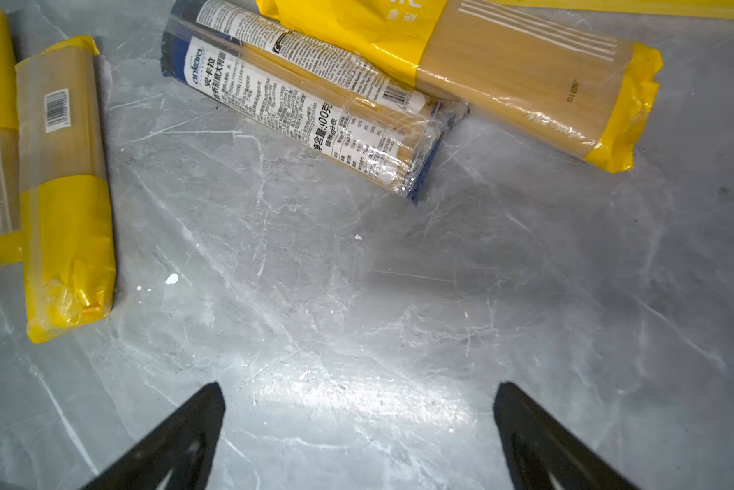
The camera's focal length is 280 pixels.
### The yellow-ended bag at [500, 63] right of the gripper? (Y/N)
Y

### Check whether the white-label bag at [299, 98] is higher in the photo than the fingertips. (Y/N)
Y

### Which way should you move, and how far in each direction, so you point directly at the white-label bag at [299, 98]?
Left by 0.041 meters and up by 0.082 meters

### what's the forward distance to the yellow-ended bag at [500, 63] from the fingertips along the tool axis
0.159 meters

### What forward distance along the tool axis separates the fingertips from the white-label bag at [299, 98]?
0.175 meters

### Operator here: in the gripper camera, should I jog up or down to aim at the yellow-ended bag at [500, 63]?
Up

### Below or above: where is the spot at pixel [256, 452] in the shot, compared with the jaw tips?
Below

